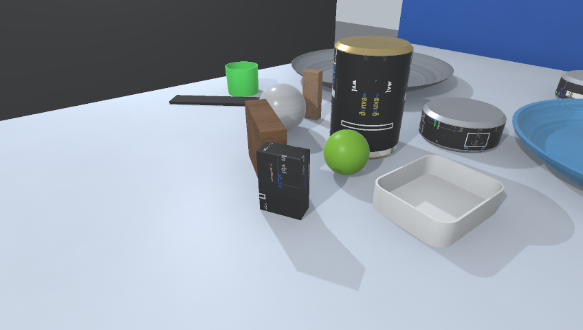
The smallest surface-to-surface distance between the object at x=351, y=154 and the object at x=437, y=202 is 27 mm.
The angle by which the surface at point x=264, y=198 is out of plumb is 0 degrees.
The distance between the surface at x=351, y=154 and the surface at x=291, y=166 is 75 mm.
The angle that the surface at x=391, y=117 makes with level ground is 90 degrees.
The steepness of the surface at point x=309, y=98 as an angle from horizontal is 90 degrees.
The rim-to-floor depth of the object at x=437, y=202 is 21 mm.
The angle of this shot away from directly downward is 60 degrees.
